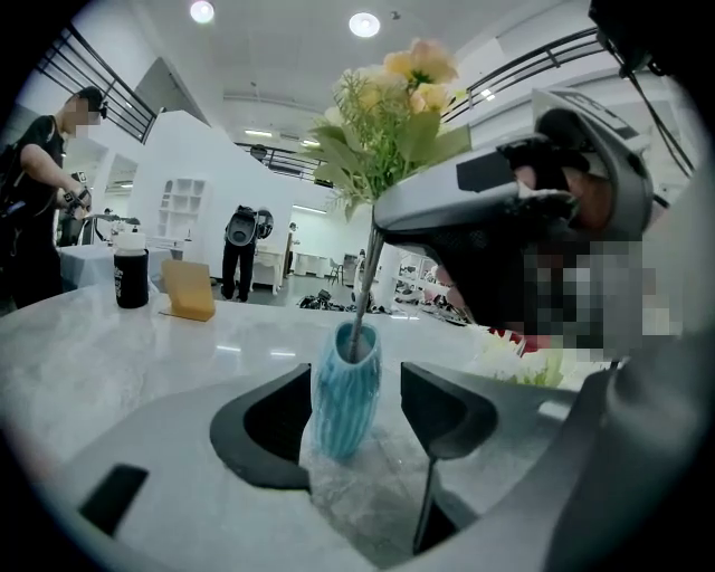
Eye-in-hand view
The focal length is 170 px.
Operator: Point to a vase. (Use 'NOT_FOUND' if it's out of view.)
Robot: x=344, y=392
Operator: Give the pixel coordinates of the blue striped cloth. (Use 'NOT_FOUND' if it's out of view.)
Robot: NOT_FOUND
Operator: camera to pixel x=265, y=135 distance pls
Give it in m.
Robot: About 5.3 m.
